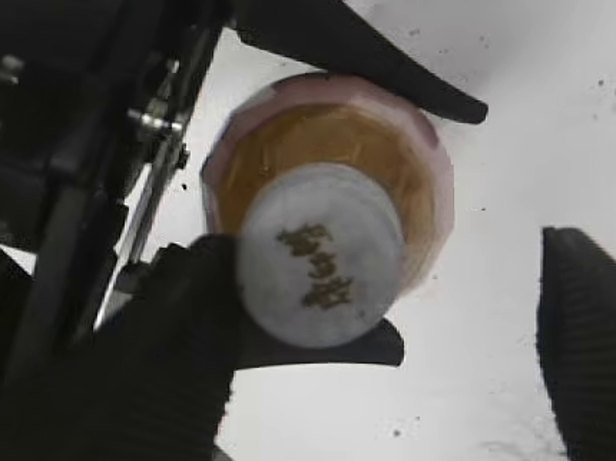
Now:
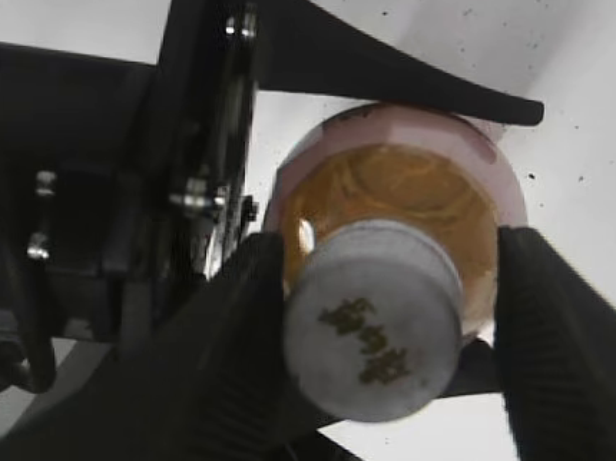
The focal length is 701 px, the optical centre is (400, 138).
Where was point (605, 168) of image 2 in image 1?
[508, 202]
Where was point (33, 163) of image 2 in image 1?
[0, 50]
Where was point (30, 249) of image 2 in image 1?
out of view
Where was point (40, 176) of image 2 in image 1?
[5, 61]
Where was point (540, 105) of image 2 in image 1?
[485, 107]
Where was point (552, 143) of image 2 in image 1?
[465, 170]
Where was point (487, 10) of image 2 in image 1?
[432, 33]
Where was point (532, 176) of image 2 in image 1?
hidden
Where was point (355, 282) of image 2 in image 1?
[319, 209]
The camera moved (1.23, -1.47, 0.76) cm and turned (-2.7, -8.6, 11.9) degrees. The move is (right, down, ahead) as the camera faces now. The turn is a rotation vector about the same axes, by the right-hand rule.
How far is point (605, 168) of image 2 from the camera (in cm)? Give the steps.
Same point in image 1: (508, 202)
Lens distortion: small
Without the rotation = (508, 202) rotated by (2.7, 8.6, -11.9) degrees = (626, 135)
Shift in y = 135 − 168 = -33 px
Pixels from centre = 135 − 138 = -3 px
Depth = (focal length × move down − pixels from centre × move ahead) / shift = (701 × (-1.47) − (-3) × 0.76) / (-33) = (-1030.47 − (-2.28)) / (-33) = -1028.19 / (-33) = 31.2 cm
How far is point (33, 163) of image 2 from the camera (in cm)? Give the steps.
Same point in image 1: (0, 50)
Lens distortion: small
Without the rotation = (0, 50) rotated by (2.7, 8.6, -11.9) degrees = (116, 92)
Shift in x = 116 − 33 = 83 px
Pixels from centre = 116 − 400 = -284 px
Depth = (focal length × move right − pixels from centre × move ahead) / shift = (701 × 1.23 − (-284) × 0.76) / 83 = (862.23 − (-215.84)) / 83 = 1078.07 / 83 = 13.0 cm
